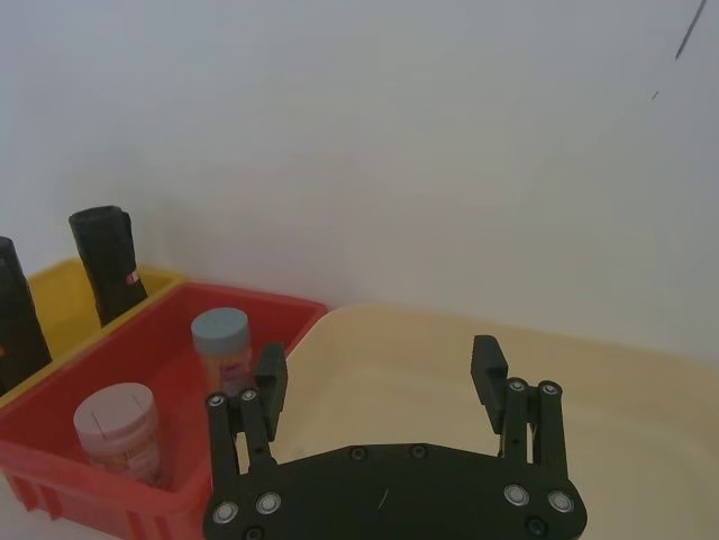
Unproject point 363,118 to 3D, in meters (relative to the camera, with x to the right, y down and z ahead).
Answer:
(0.002, -0.129, 0.377)

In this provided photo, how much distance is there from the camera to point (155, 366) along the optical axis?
0.454m

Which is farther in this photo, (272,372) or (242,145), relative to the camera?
(242,145)

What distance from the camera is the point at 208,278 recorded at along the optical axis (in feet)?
1.680

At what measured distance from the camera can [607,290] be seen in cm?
36.6

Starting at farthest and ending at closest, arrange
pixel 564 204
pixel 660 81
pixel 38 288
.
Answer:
pixel 38 288
pixel 564 204
pixel 660 81

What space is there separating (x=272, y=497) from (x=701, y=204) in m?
0.352

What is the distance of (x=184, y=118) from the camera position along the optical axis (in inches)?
17.22

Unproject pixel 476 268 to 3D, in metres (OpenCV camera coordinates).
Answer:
(0.104, -0.001, 0.400)

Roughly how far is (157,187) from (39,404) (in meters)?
0.246

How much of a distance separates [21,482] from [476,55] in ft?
1.453

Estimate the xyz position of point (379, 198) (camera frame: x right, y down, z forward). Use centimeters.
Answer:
(1.6, -6.5, 40.4)

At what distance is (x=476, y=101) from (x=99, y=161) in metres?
0.418

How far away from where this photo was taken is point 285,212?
0.445 meters

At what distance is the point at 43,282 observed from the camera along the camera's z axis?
1.694 feet

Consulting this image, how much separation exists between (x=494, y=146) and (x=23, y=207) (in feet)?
1.957

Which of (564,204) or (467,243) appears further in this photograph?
(467,243)

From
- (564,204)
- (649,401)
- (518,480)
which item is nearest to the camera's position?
(518,480)

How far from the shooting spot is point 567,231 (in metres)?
0.357

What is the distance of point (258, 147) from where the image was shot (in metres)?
0.424

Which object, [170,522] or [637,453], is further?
[637,453]

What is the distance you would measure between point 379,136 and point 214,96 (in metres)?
0.167

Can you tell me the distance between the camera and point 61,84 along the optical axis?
469 mm
